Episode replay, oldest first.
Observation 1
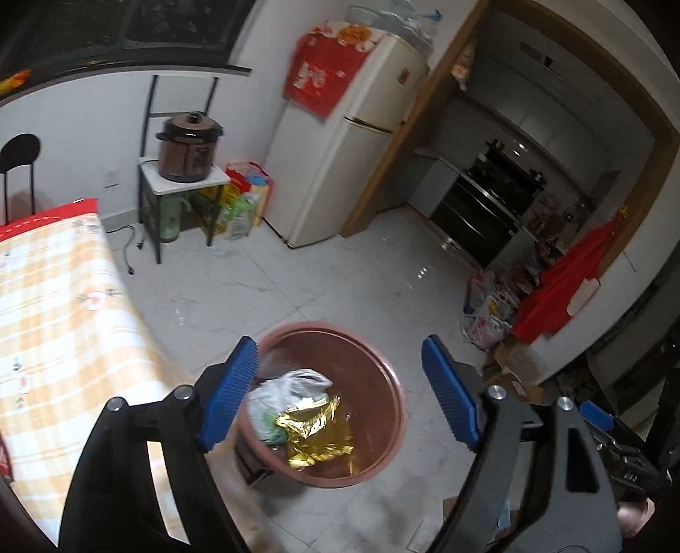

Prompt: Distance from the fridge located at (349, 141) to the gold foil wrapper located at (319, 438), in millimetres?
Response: I'd say 1255 mm.

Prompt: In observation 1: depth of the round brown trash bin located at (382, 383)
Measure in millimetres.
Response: Its depth is about 407 mm.

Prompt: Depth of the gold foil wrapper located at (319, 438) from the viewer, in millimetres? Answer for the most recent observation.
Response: Approximately 344 mm.

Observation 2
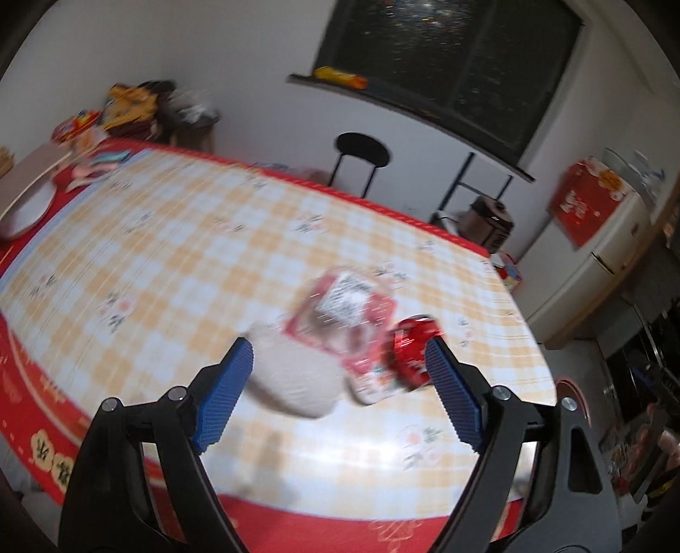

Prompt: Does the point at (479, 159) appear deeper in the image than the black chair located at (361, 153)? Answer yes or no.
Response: Yes

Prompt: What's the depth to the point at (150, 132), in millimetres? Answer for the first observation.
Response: The point at (150, 132) sits about 896 mm away.

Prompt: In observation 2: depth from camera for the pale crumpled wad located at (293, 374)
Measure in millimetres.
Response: Estimated at 250 mm.

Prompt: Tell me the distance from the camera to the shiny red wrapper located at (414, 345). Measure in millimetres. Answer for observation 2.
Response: That's 340 mm.

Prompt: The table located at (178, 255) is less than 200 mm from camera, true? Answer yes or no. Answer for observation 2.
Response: No

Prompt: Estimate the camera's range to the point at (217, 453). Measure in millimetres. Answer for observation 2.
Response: Depth: 204 mm.

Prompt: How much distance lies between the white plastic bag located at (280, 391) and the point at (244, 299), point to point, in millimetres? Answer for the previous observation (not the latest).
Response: Estimated: 925 mm.

